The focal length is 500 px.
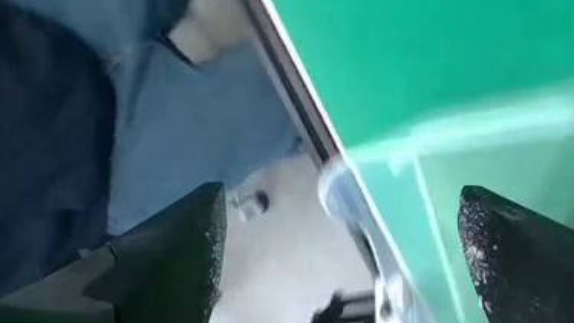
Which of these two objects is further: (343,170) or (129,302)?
(343,170)

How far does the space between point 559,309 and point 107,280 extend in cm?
6.4

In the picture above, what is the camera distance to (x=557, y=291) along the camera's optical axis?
73 mm

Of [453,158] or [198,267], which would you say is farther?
[453,158]

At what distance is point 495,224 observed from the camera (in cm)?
9.0

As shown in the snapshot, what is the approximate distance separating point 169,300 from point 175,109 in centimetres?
41.4

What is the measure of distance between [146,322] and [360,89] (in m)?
0.234

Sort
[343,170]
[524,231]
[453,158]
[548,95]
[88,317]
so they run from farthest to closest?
[343,170]
[453,158]
[548,95]
[524,231]
[88,317]

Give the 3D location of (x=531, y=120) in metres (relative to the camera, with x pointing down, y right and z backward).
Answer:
(-0.020, 0.117, -0.231)

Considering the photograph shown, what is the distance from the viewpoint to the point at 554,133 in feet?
0.746

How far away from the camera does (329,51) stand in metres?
0.287

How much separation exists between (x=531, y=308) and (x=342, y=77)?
0.723 ft

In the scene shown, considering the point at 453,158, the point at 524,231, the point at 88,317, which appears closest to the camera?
the point at 88,317

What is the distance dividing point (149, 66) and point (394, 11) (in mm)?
288

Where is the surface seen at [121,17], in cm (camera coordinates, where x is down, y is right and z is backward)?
(-13.5, -15.5, -45.8)

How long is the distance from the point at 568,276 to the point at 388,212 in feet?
0.758

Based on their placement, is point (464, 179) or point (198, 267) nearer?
point (198, 267)

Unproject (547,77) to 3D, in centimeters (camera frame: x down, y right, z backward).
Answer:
(-3.9, 12.0, -22.1)

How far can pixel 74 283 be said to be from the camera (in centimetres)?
6.5

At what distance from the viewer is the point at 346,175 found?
31.1 centimetres

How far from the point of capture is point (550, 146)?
0.231 m

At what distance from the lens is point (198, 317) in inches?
3.53

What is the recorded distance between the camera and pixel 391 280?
310mm
